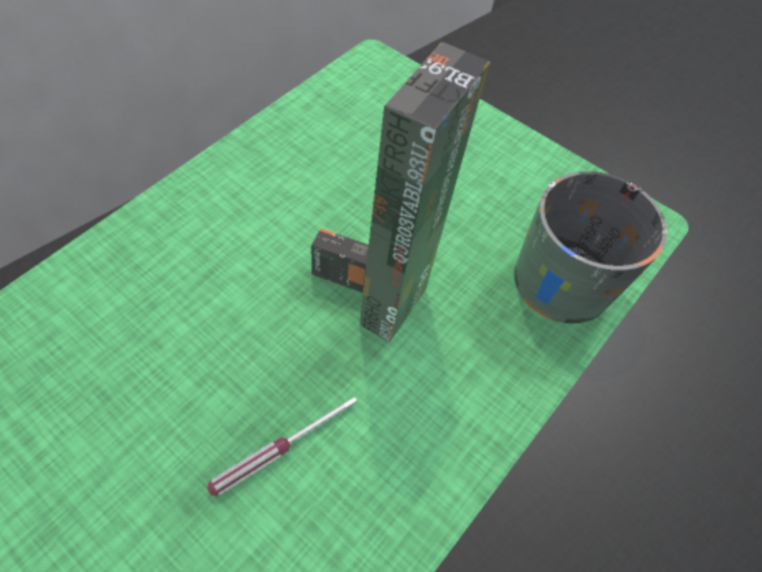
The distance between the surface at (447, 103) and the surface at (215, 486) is 28.4 centimetres.
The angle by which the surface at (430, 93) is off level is 0 deg.
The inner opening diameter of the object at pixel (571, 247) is 8.8 centimetres.
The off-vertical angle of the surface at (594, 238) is 4 deg.
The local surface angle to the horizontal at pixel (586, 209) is 87 deg.
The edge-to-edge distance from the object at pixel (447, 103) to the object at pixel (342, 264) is 0.8 centimetres.
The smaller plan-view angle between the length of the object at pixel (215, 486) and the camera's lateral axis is 36 deg.
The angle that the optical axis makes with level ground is 57 deg.
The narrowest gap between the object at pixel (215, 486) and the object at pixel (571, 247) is 17.1 centimetres.
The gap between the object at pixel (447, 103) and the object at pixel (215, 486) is 5.8 centimetres.
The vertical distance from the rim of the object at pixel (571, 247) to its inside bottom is 8.4 centimetres.
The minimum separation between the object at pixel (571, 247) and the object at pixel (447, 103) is 7.4 centimetres.
